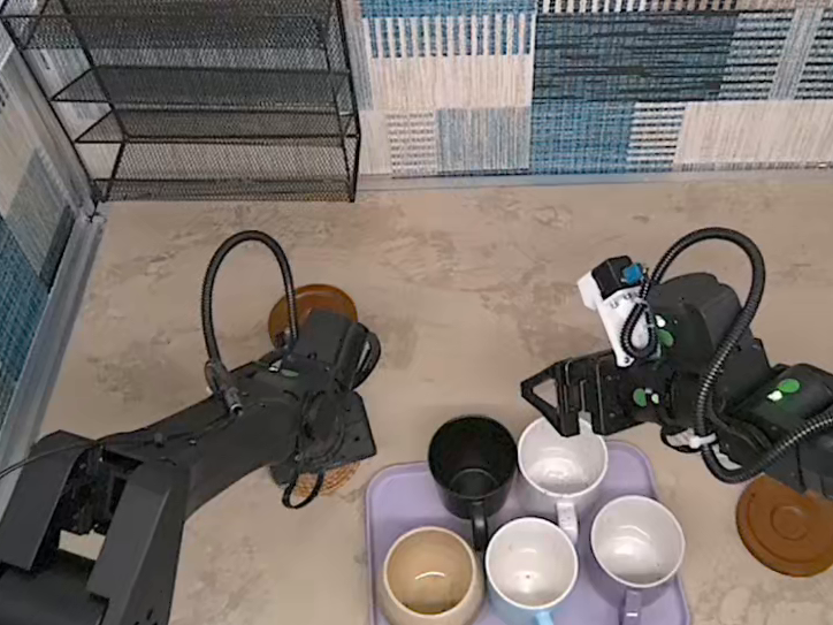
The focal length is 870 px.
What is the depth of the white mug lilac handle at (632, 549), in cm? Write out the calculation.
Opposite edges: (604, 597), (660, 501)
Real size ~ 10.6 cm
Apparent size = sqrt((660 - 604)**2 + (597 - 501)**2) = 111 px
Depth = focal length * real size / apparent size = 870 * 10.6 / 111 = 83.1 cm
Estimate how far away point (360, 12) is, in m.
1.062
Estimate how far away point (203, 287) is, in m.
0.804
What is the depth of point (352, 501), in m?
0.932
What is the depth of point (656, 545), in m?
0.879
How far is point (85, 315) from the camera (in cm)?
109.7
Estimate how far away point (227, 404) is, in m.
0.609
